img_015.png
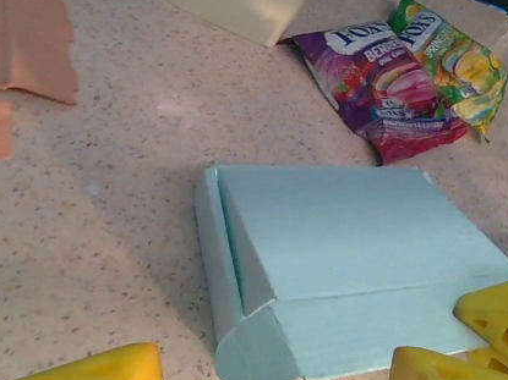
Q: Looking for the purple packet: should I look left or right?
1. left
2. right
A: 2.
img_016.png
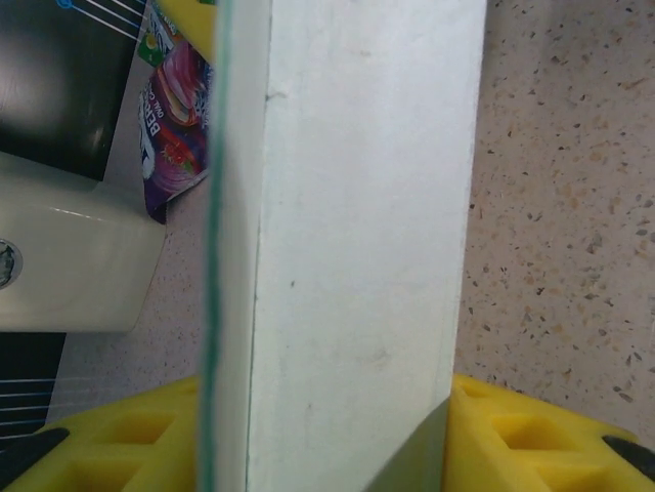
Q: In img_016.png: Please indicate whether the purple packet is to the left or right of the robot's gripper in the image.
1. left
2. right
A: 1.
